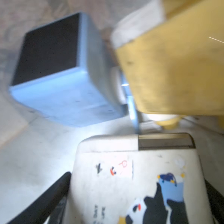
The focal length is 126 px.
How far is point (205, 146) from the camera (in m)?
0.106
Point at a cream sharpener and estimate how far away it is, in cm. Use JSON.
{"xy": [133, 184], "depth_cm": 6.4}
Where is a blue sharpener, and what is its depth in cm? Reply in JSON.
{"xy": [65, 93], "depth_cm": 7.9}
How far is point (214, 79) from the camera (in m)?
0.065
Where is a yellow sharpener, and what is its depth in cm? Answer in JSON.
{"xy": [197, 68], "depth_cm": 6.6}
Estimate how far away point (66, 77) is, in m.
0.071
